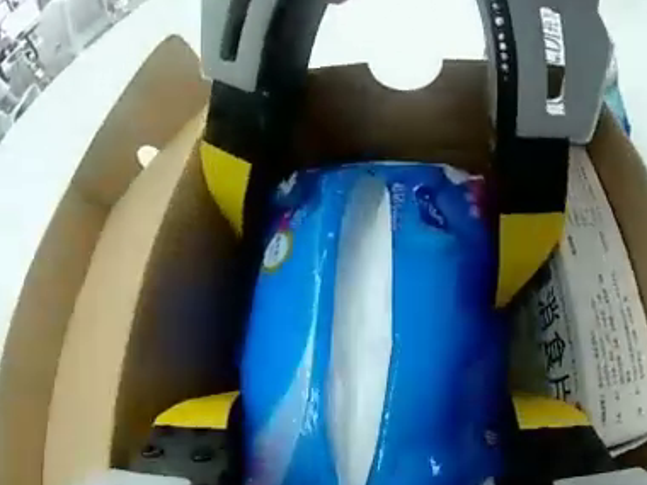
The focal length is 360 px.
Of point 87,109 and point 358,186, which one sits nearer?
point 358,186

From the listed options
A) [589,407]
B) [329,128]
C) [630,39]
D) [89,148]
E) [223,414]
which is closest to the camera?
[589,407]

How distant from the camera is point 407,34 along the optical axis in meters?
0.304

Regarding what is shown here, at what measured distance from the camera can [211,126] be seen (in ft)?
0.352

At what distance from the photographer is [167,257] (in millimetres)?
106

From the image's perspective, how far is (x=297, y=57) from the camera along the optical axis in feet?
0.310

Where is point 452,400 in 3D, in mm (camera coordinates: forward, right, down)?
(92, 36, 46)

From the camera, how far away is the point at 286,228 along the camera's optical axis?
0.400 feet

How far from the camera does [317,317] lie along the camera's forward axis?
0.339ft

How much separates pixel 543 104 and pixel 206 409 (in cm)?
12.2

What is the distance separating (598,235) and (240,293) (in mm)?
132

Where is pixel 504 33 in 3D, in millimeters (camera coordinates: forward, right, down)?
(64, 40, -48)

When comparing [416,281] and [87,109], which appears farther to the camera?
[87,109]

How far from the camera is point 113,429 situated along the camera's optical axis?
0.242ft

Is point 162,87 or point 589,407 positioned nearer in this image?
point 589,407

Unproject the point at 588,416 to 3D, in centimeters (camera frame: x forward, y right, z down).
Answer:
(6.8, 6.9, 4.7)

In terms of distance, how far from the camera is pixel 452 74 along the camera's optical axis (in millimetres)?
121

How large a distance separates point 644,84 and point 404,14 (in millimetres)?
264

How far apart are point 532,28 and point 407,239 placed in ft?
0.232

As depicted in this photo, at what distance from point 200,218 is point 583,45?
0.410ft

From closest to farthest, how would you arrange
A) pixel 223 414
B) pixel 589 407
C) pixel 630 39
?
pixel 589 407
pixel 223 414
pixel 630 39

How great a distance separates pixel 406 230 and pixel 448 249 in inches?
0.57

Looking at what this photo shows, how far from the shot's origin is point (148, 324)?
0.095m
